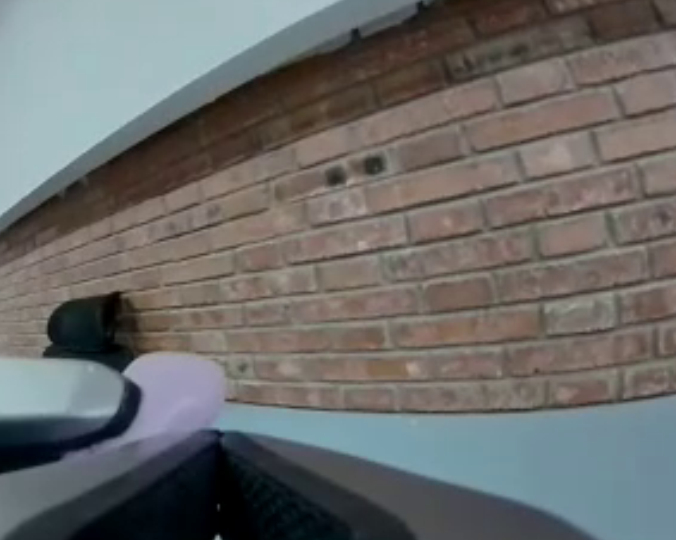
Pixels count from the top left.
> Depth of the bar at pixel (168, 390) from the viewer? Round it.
0.11 m
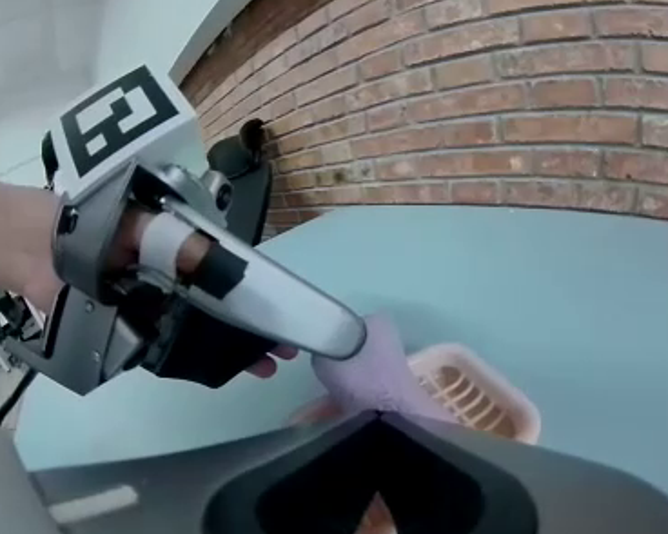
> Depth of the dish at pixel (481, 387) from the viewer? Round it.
0.13 m
